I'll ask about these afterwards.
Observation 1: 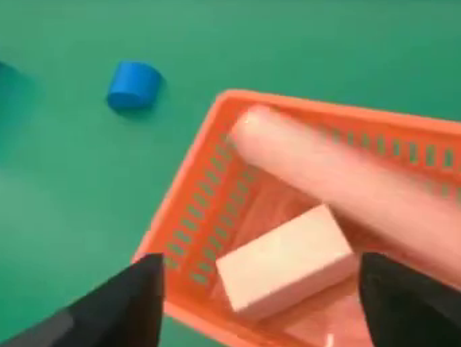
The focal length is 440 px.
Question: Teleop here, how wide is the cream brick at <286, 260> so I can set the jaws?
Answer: Probably around 3.3 cm.

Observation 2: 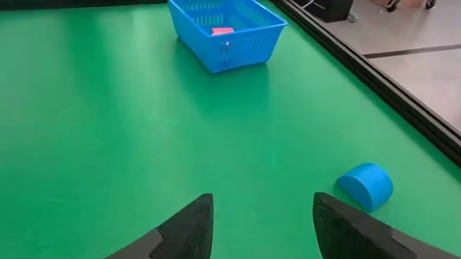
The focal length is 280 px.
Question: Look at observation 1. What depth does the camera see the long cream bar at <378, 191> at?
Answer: Approximately 19.2 cm.

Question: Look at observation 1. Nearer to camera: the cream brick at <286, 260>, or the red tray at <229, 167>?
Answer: The cream brick.

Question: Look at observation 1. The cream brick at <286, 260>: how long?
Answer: About 5.9 cm, I think.

